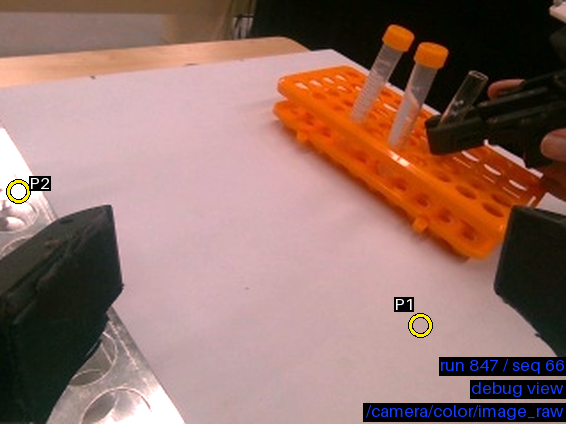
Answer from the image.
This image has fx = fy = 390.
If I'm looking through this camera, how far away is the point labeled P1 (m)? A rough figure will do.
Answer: 0.26 m
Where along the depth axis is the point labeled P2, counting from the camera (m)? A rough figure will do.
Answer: 0.16 m
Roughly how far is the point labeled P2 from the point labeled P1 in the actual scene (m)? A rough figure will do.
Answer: 0.24 m
